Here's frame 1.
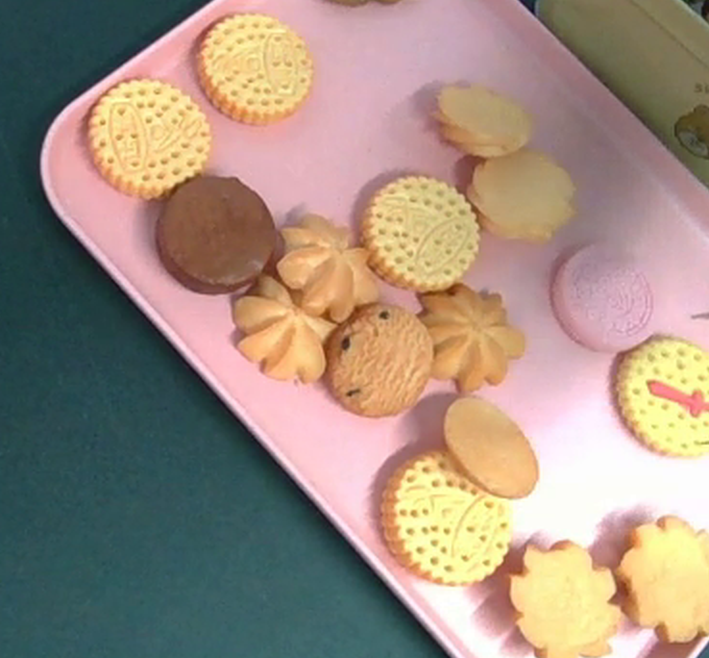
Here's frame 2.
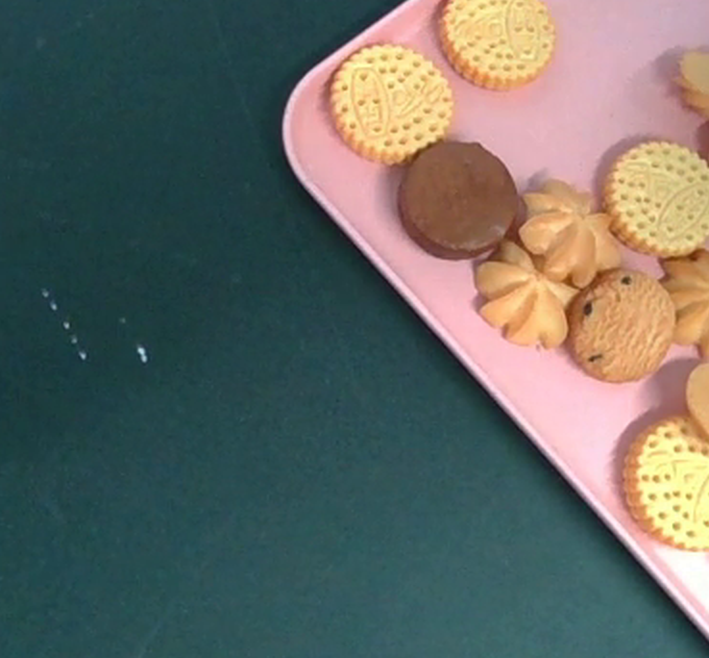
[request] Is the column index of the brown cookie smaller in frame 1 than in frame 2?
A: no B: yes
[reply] B
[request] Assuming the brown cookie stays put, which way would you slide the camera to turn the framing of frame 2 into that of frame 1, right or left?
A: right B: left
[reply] A
